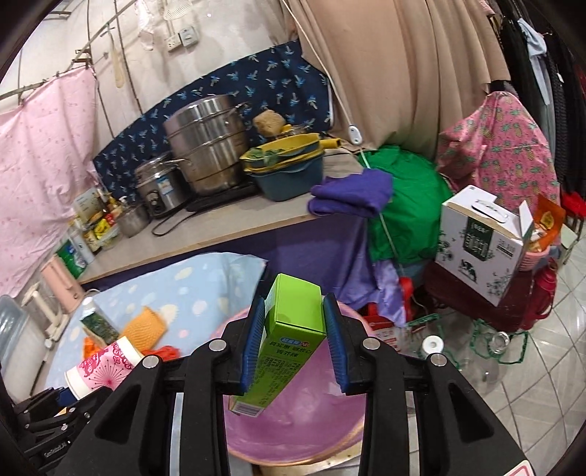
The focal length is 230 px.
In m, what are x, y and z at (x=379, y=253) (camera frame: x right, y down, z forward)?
(0.267, 0.024, 0.680)

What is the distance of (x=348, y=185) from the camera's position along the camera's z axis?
493 millimetres

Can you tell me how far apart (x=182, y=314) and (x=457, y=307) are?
0.726 meters

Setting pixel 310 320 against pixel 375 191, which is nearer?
pixel 310 320

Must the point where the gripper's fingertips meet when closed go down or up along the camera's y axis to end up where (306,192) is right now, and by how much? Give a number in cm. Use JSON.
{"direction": "up", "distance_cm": 18.5}

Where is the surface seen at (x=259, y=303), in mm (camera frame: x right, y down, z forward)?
(-18, 30, 115)

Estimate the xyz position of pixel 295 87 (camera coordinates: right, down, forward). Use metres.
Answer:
(0.002, -0.644, 0.760)

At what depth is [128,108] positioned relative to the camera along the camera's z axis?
0.870 meters

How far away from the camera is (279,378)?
12.5cm

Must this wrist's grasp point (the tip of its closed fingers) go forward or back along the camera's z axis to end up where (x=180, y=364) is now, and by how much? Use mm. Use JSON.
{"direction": "back", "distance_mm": 61}

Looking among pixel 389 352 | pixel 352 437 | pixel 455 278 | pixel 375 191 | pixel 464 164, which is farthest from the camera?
pixel 464 164

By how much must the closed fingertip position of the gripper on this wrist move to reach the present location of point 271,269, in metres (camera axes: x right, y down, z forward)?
(-0.075, 0.037, 0.588)

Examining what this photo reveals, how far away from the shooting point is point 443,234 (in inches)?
22.25

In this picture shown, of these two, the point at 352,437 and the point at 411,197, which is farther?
the point at 411,197

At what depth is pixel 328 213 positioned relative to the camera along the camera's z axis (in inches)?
19.40

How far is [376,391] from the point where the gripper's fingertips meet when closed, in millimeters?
80

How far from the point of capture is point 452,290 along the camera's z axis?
0.559 m

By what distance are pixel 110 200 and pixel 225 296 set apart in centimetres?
110.9

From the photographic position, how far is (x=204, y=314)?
391 millimetres

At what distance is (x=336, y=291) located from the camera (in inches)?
29.42

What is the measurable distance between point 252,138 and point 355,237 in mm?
552

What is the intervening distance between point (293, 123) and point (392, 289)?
0.736 m

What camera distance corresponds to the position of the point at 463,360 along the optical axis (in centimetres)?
61.1

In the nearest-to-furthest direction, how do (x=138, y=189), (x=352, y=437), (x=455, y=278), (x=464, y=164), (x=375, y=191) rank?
(x=352, y=437)
(x=375, y=191)
(x=455, y=278)
(x=464, y=164)
(x=138, y=189)

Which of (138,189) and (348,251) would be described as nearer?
(348,251)

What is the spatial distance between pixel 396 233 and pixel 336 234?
184 millimetres

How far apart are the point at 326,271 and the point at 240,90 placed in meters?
0.846
